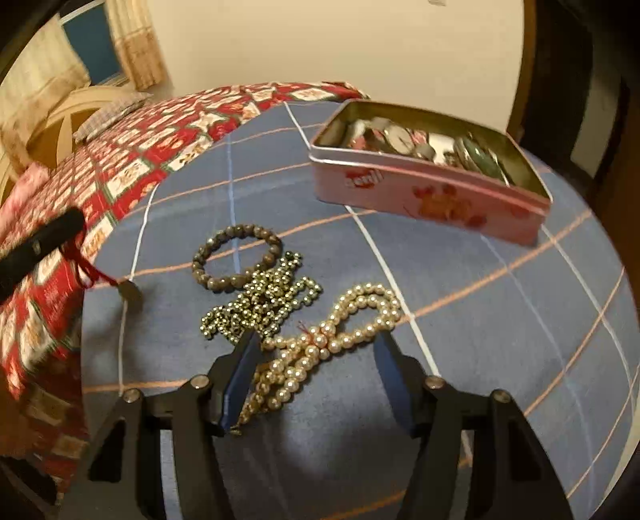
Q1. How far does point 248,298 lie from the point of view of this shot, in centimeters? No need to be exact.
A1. Roughly 13 cm

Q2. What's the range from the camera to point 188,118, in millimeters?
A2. Roughly 388 mm

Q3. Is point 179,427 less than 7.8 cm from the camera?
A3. Yes

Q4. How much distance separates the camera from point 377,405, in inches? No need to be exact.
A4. Roughly 4 in

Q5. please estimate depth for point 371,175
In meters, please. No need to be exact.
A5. Roughly 0.16 m

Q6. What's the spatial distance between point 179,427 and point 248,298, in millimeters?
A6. Roughly 87 mm

